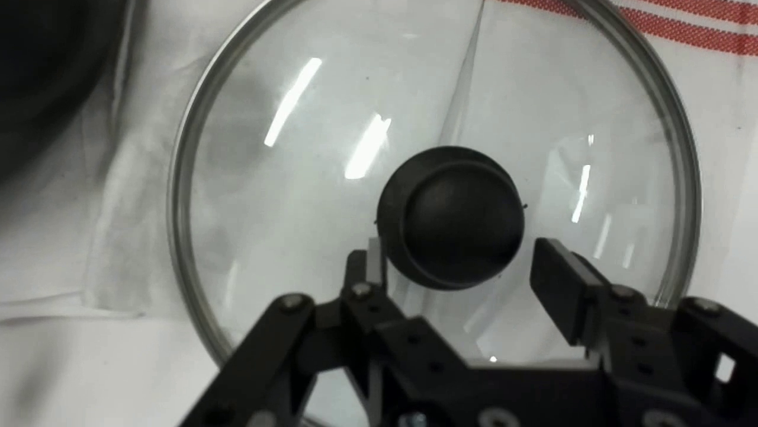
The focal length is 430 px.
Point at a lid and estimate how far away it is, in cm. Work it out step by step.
Location: (517, 86)
Edge pixels: (171, 181), (698, 181)
Apparent span = 698 - 171 = 527 px
Real span: about 24.5 cm
Distance = focal length * real span / apparent span = 430 * 24.5 / 527 = 20.0 cm
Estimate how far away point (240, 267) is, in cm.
20.7
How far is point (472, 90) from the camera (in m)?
0.207
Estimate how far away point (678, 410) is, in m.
0.075
